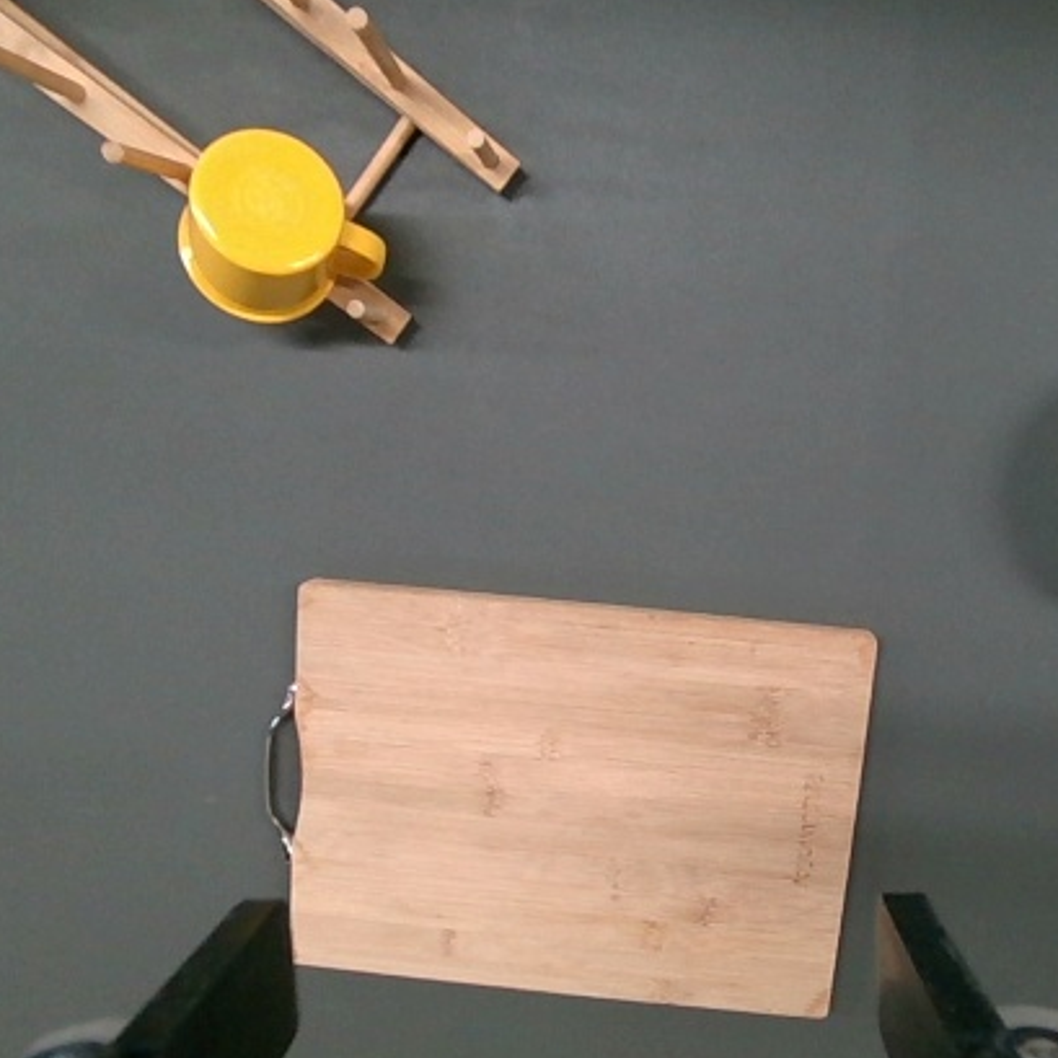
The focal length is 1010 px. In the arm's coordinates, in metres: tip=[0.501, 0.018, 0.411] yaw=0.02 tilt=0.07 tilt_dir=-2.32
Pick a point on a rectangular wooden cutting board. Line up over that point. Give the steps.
Rectangular wooden cutting board: at (580, 798)
Spot straight below the gripper: (668, 592)
Error right in the picture ≈ -0.053 m
Error up in the picture ≈ -0.120 m
Picture right, in the arm's axes = (cos(yaw), sin(yaw)) = (cos(0.02), sin(0.02)) = (1.000, 0.020)
Picture up, in the arm's axes = (-sin(yaw), cos(yaw)) = (-0.020, 1.000)
Move = error right × picture right + error up × picture up = -0.053 × (1.000, 0.020) + (-0.120) × (-0.020, 1.000) = (-0.051, -0.121) m
Target = tip + move = (0.501, 0.018) + (-0.051, -0.121) = (0.450, -0.103) m
Distance to move = √((-0.051)² + (-0.121)²) = 0.131 m
Lined up before the move (within 0.02 m)? 0.131 ≥ 0.02, so no
